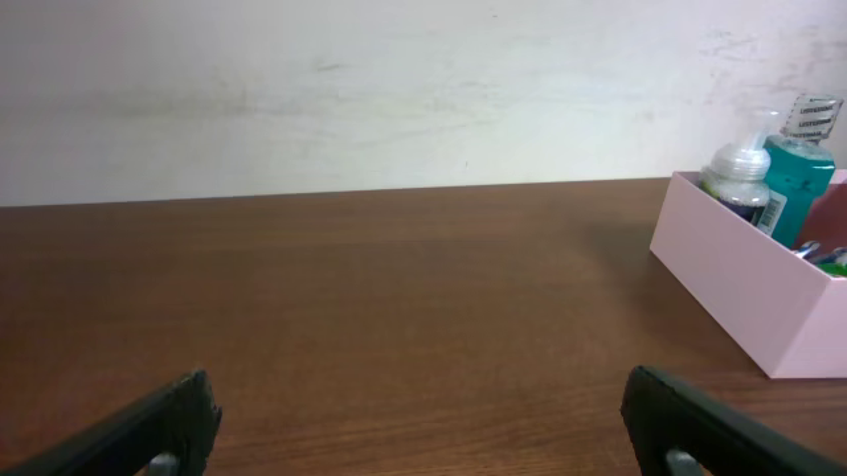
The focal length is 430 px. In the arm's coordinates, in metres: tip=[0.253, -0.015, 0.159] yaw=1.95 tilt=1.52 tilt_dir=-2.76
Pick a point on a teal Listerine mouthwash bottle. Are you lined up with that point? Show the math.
Teal Listerine mouthwash bottle: at (801, 171)
Spot straight below the gripper: below the picture
Gap right in the picture: about 0.315 m
Gap up in the picture: about 0.275 m
Picture right, in the arm's axes = (cos(yaw), sin(yaw)) = (cos(1.95), sin(1.95)) = (-0.370, 0.929)
Picture up, in the arm's axes = (-sin(yaw), cos(yaw)) = (-0.929, -0.370)
Move = gap right * picture right + gap up * picture up = 0.315 * (-0.370, 0.929) + 0.275 * (-0.929, -0.370) = (-0.372, 0.191) m
Goal = tip + move = (0.253, -0.015) + (-0.372, 0.191) = (-0.119, 0.176) m
Length of the move = sqrt((-0.372)^2 + 0.191^2) = 0.418 m
Lined up (within 0.02 m)? 0.418 >= 0.02, so no
